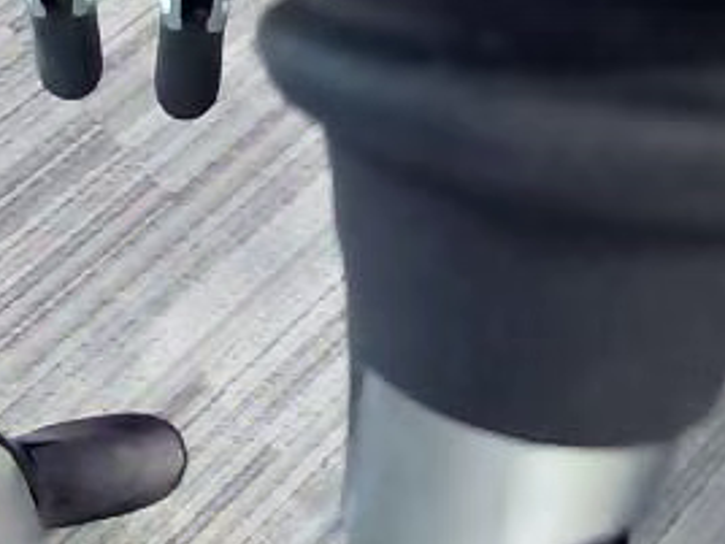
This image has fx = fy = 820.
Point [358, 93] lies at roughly 6cm from the camera.
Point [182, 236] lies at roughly 58cm from the camera.
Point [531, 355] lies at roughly 7cm from the camera.
